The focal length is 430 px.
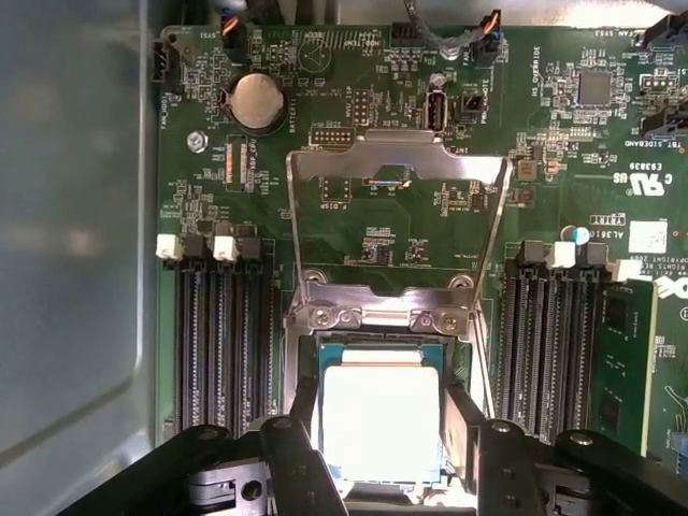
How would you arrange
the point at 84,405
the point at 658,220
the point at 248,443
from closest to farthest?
the point at 248,443 < the point at 84,405 < the point at 658,220

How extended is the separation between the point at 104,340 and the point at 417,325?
108 millimetres

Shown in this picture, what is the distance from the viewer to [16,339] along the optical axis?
105 millimetres

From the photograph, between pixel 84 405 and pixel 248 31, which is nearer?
pixel 84 405

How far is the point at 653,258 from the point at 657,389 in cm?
4.9

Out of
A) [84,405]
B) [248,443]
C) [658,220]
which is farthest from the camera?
[658,220]

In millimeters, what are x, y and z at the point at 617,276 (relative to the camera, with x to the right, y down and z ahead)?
(89, 5, 137)

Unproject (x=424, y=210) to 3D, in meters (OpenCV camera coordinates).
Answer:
(0.029, -0.020, 0.158)

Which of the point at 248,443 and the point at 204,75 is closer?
the point at 248,443

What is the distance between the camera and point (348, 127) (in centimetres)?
15.8

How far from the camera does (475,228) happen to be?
0.516 ft

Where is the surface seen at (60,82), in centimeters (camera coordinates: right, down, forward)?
(-7.9, -5.0, 11.6)

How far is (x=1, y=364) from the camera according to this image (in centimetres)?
10.1

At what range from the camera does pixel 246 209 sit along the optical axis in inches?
6.39

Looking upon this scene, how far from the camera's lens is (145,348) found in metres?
0.16

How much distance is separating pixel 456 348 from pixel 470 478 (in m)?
0.05

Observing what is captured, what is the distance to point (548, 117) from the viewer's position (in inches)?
6.03

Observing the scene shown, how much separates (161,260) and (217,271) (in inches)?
0.96

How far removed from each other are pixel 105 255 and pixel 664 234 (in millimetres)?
196

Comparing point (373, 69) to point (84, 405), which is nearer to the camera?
point (84, 405)

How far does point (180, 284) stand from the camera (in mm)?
161

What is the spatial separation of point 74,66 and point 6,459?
10.7 centimetres

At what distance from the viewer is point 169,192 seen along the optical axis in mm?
164
